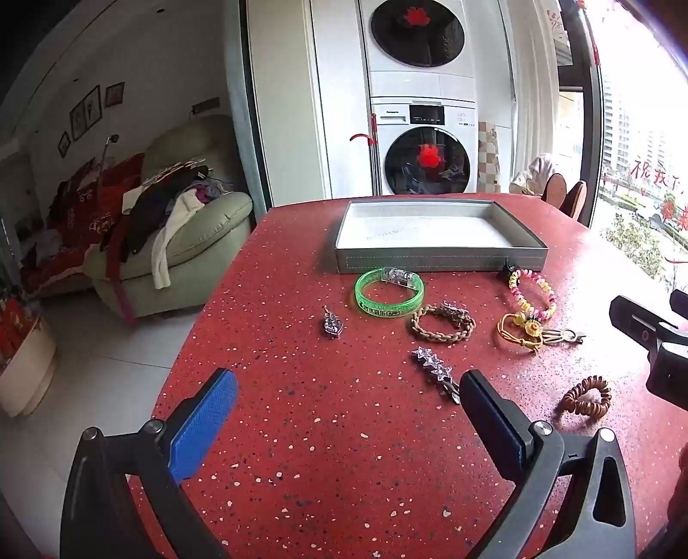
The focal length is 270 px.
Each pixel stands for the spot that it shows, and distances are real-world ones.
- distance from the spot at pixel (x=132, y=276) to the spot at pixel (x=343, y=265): 44 in
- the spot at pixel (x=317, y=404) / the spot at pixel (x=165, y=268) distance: 41 in
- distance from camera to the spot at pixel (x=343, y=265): 13 in
